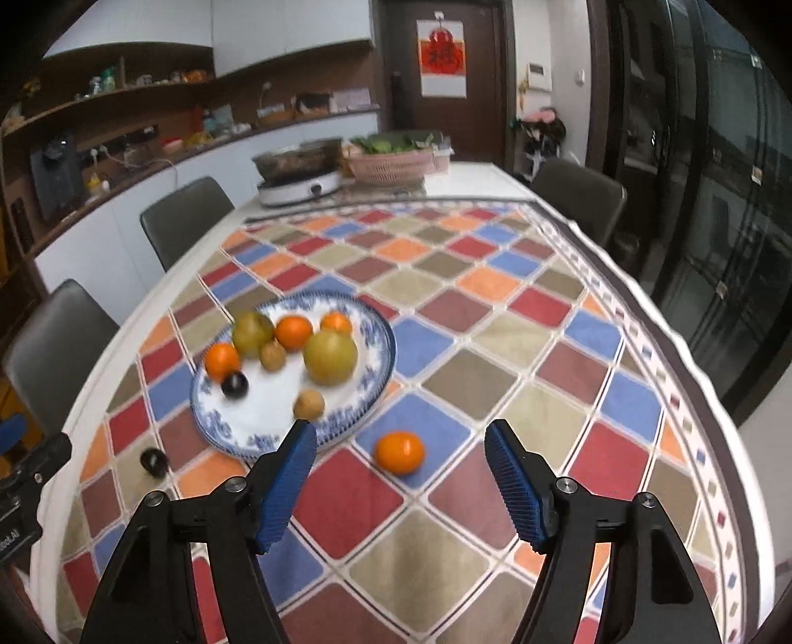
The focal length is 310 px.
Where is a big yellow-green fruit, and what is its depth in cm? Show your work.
Location: (331, 351)
Edges: (330, 330), (330, 385)
Span in pixels = 385 − 330 = 55 px
Physical span ≈ 4.7 cm
Distance = focal length × physical span ÷ span in pixels = 310 × 4.7 ÷ 55 = 26.5 cm
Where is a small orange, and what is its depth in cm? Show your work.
Location: (400, 450)
Edges: (374, 453), (424, 453)
Span in pixels = 424 − 374 = 50 px
Physical span ≈ 3.4 cm
Distance = focal length × physical span ÷ span in pixels = 310 × 3.4 ÷ 50 = 21.1 cm
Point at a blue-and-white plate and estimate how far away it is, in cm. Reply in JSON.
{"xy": [248, 428], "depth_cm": 23.4}
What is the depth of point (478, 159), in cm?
203.6
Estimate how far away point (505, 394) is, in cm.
25.6
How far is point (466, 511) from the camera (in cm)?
18.5
